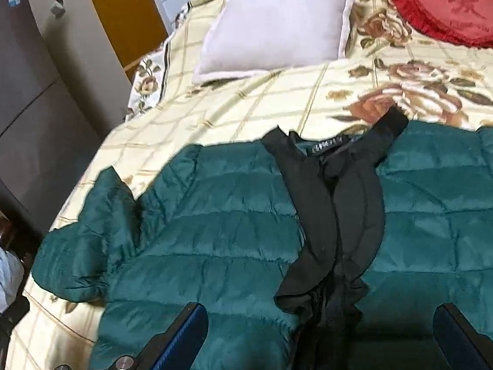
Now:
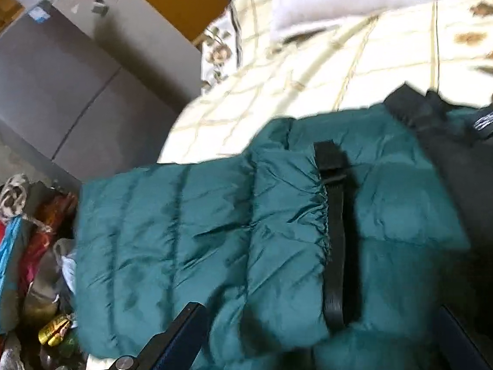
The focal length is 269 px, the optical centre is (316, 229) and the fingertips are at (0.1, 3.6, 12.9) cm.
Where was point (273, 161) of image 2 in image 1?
[183, 173]
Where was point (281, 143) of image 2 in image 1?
[192, 160]
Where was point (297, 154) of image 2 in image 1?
[200, 168]
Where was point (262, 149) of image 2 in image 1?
[178, 164]
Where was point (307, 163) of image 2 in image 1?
[205, 173]
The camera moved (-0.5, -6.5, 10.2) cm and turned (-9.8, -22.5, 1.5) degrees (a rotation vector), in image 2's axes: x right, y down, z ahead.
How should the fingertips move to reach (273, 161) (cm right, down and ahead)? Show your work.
Match in image 1: (183, 173)
Lens distortion: too large to triangulate
Depth by eye ≈ 17.5 cm
Right of the camera = (x - centre x) · depth / focal length = (273 - 316) · 17.5 / 269 = -2.8 cm
Down from the camera = (y - centre y) · depth / focal length = (161 - 229) · 17.5 / 269 = -4.4 cm
Offset = (right, down, depth) - fingertips = (-2.8, -4.4, 17.5) - (0.1, 3.6, 12.9) = (-2.9, -8.0, 4.6) cm
If I closed now, would that point be between the fingertips? no
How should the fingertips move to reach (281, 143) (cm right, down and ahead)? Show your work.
Match in image 1: (192, 160)
Lens distortion: too large to triangulate
Depth by eye ≈ 21.3 cm
Right of the camera ≈ -2.9 cm
Down from the camera ≈ -7.1 cm
Offset = (right, down, depth) - fingertips = (-2.9, -7.1, 21.3) - (0.1, 3.6, 12.9) = (-3.0, -10.7, 8.4) cm
If I closed now, would that point be between the fingertips? no
